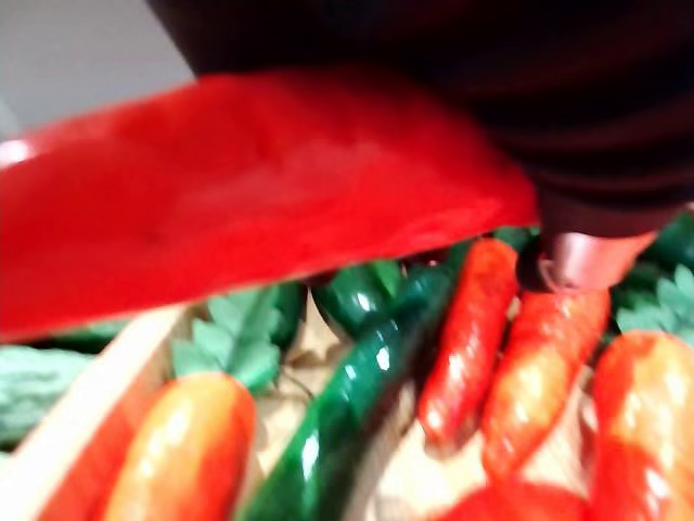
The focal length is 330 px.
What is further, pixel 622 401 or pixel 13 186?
pixel 622 401

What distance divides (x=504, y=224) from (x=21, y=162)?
0.086 metres

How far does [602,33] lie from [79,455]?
10.6 cm

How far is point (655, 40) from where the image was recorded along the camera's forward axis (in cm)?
3.7

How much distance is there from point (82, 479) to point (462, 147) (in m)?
0.095

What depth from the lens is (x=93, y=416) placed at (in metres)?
0.067

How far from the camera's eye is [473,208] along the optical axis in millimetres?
68

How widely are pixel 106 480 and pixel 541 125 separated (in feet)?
0.336

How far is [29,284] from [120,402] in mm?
35

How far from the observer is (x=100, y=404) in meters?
0.070

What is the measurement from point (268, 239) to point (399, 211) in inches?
1.00

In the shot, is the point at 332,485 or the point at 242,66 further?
the point at 332,485

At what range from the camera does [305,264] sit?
70 millimetres

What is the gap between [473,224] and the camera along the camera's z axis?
0.071m

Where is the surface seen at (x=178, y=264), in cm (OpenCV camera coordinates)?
(-3.1, -0.1, 5.7)

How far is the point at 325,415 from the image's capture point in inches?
3.60

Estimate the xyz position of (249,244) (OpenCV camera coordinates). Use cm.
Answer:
(-1.9, -0.5, 6.0)

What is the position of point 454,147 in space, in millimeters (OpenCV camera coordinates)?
(18, -23, 61)

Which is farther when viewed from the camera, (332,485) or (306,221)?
(332,485)

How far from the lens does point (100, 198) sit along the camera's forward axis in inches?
1.91

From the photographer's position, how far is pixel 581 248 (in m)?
0.069
